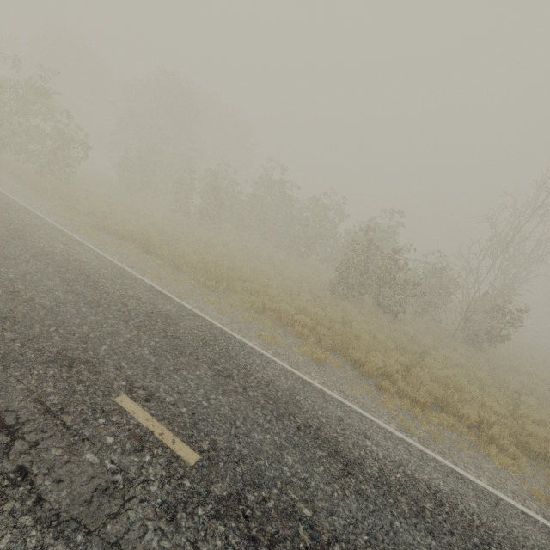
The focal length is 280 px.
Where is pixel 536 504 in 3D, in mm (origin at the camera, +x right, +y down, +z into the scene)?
(5576, 4880, 5859)

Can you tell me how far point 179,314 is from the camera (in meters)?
7.27

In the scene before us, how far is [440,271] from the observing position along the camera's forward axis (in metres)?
22.0

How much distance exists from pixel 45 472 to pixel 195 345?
3.35m

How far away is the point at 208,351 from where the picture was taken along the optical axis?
240 inches

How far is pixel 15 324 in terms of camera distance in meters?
4.63

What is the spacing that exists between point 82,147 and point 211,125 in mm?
27566

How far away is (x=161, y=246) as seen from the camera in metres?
12.9

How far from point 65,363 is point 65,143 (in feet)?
56.8

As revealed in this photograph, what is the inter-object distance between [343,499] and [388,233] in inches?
835

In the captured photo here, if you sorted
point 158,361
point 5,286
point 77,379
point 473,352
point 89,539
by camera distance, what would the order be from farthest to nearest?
point 473,352 → point 5,286 → point 158,361 → point 77,379 → point 89,539

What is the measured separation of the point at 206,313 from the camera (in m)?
8.33

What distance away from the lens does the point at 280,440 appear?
446 centimetres

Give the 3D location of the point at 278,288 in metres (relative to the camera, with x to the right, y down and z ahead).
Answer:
(0.19, 0.66, 13.66)

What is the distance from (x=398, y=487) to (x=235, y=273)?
9236mm

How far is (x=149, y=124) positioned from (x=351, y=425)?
112 ft

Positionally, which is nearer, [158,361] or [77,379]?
[77,379]

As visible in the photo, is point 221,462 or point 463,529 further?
point 463,529

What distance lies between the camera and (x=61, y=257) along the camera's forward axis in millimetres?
7680

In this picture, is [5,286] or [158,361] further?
[5,286]

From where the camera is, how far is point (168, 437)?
3.75m

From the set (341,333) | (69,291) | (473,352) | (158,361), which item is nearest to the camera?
(158,361)

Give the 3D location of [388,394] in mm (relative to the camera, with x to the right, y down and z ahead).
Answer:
(3225, 3397, 7848)
